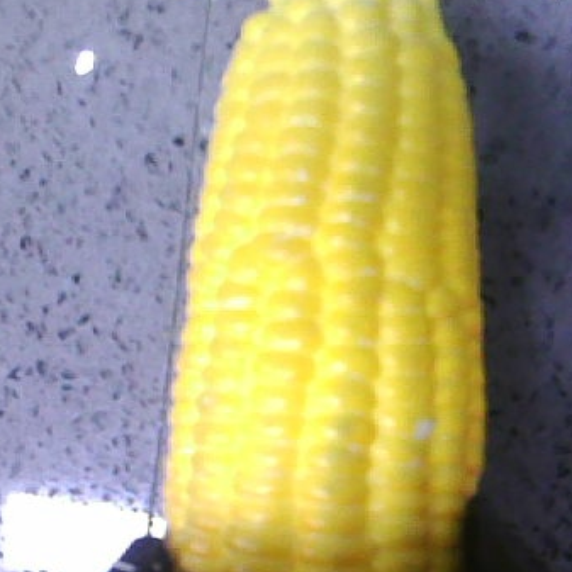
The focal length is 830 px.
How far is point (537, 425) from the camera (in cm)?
15.3
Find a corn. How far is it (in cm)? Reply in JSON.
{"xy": [328, 448], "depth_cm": 10.7}
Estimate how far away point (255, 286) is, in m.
0.113
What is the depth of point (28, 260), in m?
0.170
